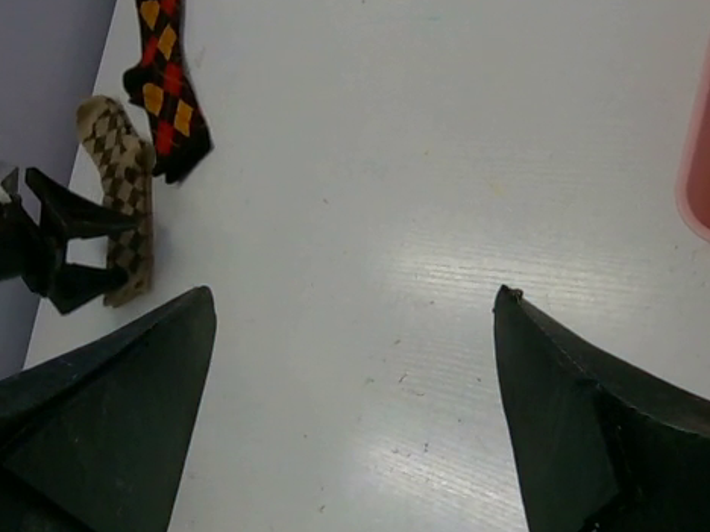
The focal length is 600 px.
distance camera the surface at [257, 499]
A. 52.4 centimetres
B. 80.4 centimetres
A. 52.4 centimetres
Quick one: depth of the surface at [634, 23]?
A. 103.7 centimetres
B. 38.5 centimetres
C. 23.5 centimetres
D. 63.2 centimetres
B. 38.5 centimetres
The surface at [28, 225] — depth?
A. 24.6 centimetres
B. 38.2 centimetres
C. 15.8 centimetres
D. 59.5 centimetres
D. 59.5 centimetres
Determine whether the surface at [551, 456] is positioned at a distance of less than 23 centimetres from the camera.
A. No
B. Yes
B. Yes
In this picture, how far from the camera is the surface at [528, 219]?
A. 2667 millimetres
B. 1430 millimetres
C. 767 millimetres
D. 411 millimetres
D. 411 millimetres
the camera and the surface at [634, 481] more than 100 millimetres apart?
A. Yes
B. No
B. No
